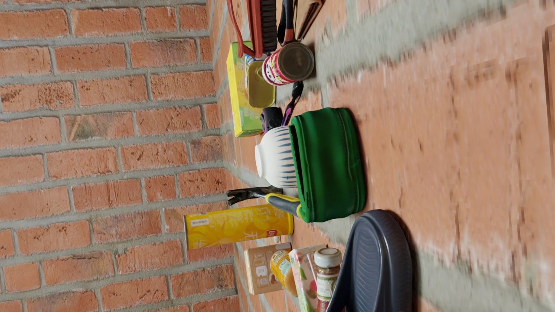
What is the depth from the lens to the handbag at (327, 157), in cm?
48.0
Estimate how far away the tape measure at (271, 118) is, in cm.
80.0
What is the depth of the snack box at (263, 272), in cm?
85.0
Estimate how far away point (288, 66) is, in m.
0.582
